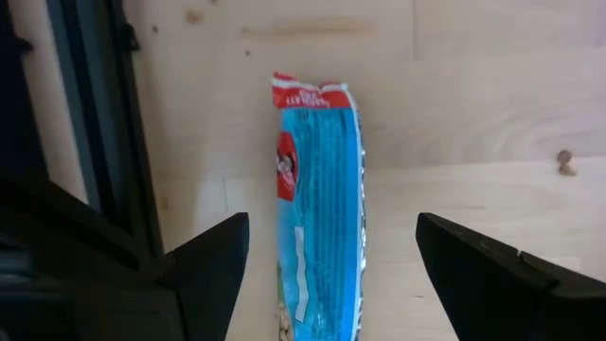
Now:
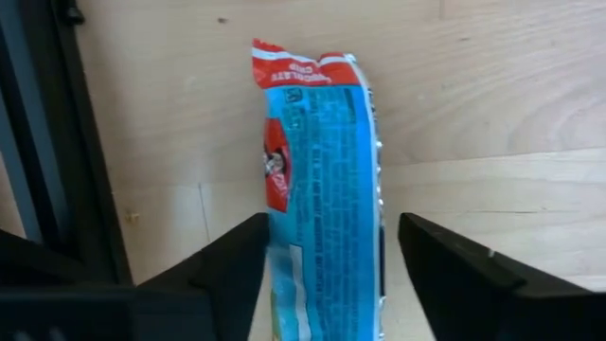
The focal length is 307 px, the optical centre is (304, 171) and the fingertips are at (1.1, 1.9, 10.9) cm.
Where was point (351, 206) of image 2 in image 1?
[341, 197]
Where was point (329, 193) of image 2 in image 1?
[326, 188]
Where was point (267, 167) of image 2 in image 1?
[278, 167]
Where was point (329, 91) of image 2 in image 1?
[327, 112]
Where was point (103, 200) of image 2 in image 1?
[147, 190]
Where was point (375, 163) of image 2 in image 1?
[360, 167]
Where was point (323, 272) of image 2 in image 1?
[319, 246]
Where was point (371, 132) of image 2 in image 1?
[358, 143]
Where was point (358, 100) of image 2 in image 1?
[349, 120]
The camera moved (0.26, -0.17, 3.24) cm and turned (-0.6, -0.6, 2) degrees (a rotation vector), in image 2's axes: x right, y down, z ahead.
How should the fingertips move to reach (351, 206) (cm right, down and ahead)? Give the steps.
Same point in image 1: (341, 197)
Lens distortion: small
With the camera's turn undone = (341, 197) rotated by (0.6, 0.6, -2) degrees = (345, 192)
Parallax in y = 192 - 206 = -14 px
Pixels from centre = 192 - 171 = 21 px
Depth = (focal length * move down - pixels from centre * move ahead) / parallax = (307 * (-0.17) - 21 * 3.24) / (-14) = (-52.19 - 68.04) / (-14) = -120.23 / (-14) = 8.6 cm
Right of the camera = (x - centre x) * depth / focal length = (351 - 304) * 8.6 / 307 = 1.3 cm
Down from the camera = (y - centre y) * depth / focal length = (206 - 171) * 8.6 / 307 = 1.0 cm
Offset = (right, down, depth) - fingertips = (1.3, 1.0, 8.6) - (1.1, 1.9, 10.9) = (0.2, -0.9, -2.3) cm
Between the fingers? maybe
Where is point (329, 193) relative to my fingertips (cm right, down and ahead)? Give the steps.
Same point in image 1: (326, 188)
Lens distortion: small
With the camera's turn undone = (326, 188) rotated by (0.6, 0.6, -2) degrees = (330, 184)
Parallax in y = 184 - 193 = -9 px, too small to triangulate
Estimated depth: about 9.2 cm
Right of the camera = (x - centre x) * depth / focal length = (329 - 304) * 9.2 / 307 = 0.7 cm
Down from the camera = (y - centre y) * depth / focal length = (193 - 171) * 9.2 / 307 = 0.7 cm
Offset = (right, down, depth) - fingertips = (0.7, 0.7, 9.2) - (1.1, 1.9, 10.9) = (-0.4, -1.2, -1.7) cm
Between the fingers? maybe
